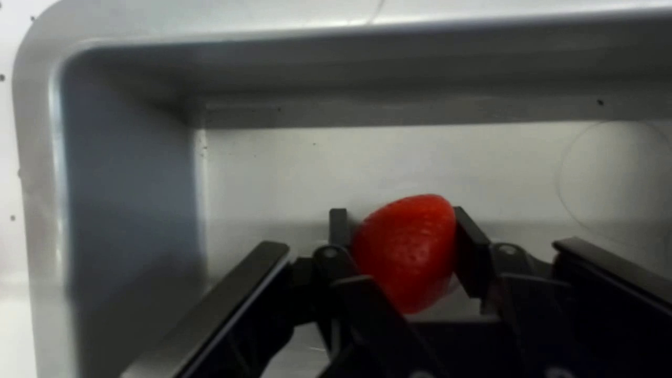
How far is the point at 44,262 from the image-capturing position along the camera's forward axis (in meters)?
0.121

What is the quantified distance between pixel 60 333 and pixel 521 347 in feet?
0.438

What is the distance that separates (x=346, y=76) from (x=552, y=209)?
10.2 cm

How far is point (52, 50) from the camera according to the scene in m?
0.116

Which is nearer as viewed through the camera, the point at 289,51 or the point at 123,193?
the point at 289,51

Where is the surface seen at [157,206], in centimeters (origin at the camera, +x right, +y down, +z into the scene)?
(-7.4, 0.7, 16.0)

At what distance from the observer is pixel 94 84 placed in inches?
5.03

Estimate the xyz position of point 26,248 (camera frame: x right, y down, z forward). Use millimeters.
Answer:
(-98, 19, 122)

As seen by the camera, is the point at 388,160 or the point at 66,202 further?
the point at 388,160

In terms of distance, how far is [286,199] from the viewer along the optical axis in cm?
17.9

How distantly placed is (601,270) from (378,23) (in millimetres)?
91

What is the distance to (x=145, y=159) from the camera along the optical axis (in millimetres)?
153

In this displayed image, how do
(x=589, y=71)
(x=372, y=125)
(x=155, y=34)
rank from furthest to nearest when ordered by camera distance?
1. (x=372, y=125)
2. (x=589, y=71)
3. (x=155, y=34)

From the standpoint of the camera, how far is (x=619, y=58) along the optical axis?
126 mm

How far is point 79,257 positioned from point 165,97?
0.071 metres

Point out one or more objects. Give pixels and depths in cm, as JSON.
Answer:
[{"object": "grey metal sink", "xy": [44, 210], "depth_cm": 12.0}, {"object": "orange plush", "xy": [407, 256], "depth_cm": 14.0}]

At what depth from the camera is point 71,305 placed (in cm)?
12.3

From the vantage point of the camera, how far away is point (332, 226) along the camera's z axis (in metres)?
0.151
